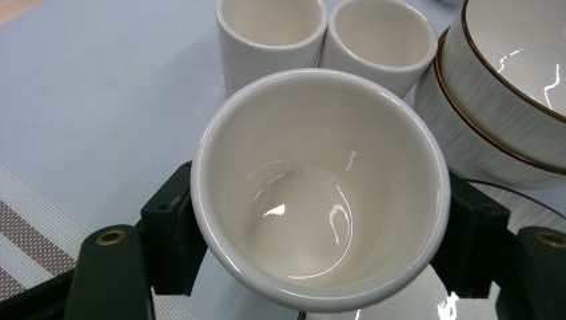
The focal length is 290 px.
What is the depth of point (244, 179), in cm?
9.8
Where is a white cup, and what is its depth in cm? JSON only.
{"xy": [271, 30], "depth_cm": 20.0}
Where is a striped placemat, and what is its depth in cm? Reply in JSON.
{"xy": [42, 236], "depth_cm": 16.2}
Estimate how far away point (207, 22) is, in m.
0.249
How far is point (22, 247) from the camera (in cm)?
15.9
